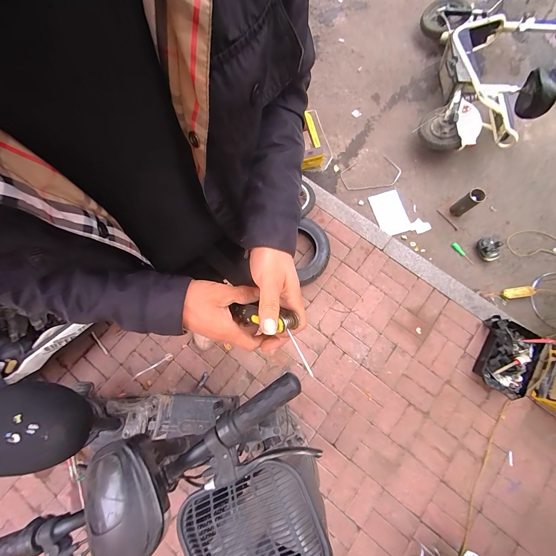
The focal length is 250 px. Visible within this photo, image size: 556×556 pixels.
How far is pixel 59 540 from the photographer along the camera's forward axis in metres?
0.382

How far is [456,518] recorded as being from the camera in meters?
1.137

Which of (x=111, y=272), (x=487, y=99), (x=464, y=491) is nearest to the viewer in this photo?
(x=111, y=272)

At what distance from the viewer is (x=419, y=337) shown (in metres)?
1.335

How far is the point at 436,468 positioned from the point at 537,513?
44.6 cm

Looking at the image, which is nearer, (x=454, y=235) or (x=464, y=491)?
(x=464, y=491)

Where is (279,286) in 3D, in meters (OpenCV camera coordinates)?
(0.002, 0.011, 0.304)

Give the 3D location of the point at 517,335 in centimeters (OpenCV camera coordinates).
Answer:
(120.5, 28.8, 127.3)

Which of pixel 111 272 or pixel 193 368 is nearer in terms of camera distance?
pixel 111 272

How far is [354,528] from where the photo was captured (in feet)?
3.667

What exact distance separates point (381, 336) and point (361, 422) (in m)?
0.432

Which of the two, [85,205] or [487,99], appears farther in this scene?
[487,99]

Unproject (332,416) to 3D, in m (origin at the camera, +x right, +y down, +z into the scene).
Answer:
(0.268, 0.682, 1.243)

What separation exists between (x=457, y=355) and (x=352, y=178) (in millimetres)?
1220

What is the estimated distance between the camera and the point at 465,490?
117.1 cm

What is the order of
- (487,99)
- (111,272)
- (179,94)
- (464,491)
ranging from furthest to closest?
(487,99), (464,491), (111,272), (179,94)

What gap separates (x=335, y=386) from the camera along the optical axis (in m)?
1.276

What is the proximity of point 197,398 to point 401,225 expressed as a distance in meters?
1.523

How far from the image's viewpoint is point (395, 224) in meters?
1.630

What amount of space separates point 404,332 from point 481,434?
573mm

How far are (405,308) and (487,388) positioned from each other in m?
0.525

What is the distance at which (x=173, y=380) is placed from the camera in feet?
4.262

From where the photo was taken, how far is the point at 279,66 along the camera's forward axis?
0.219 meters
